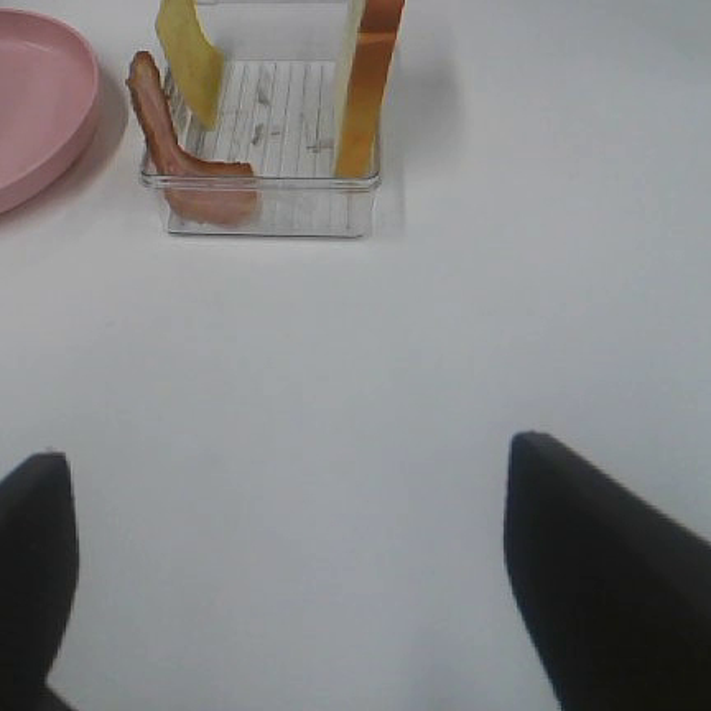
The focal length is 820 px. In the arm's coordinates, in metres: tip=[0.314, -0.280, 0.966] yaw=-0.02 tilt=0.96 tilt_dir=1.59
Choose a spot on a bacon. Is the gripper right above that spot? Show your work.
Bacon: at (170, 145)
Spot straight below the gripper: below the picture
Offset right in the picture ≈ -0.069 m
Offset up in the picture ≈ 0.293 m
Picture right, in the arm's axes = (cos(yaw), sin(yaw)) = (cos(-0.02), sin(-0.02)) = (1.000, -0.020)
Picture up, in the arm's axes = (-sin(yaw), cos(yaw)) = (0.020, 1.000)
Move = offset right * picture right + offset up * picture up = -0.069 * (1.000, -0.020) + 0.293 * (0.020, 1.000) = (-0.063, 0.294) m
New position = tip + move = (0.314, -0.280) + (-0.063, 0.294) = (0.251, 0.014) m
Distance to move = sqrt((-0.063)^2 + 0.294^2) = 0.301 m
Lined up (within 0.02 m)? 0.301 >= 0.02, so no
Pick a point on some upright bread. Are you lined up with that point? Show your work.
Upright bread: at (376, 45)
Spot straight below the gripper: below the picture
Offset right in the picture ≈ 0.044 m
Offset up in the picture ≈ 0.305 m
Picture right, in the arm's axes = (cos(yaw), sin(yaw)) = (cos(-0.02), sin(-0.02)) = (1.000, -0.020)
Picture up, in the arm's axes = (-sin(yaw), cos(yaw)) = (0.020, 1.000)
Move = offset right * picture right + offset up * picture up = 0.044 * (1.000, -0.020) + 0.305 * (0.020, 1.000) = (0.050, 0.304) m
New position = tip + move = (0.314, -0.280) + (0.050, 0.304) = (0.364, 0.024) m
Distance to move = sqrt(0.050^2 + 0.304^2) = 0.308 m
Lined up (within 0.02 m)? 0.308 >= 0.02, so no
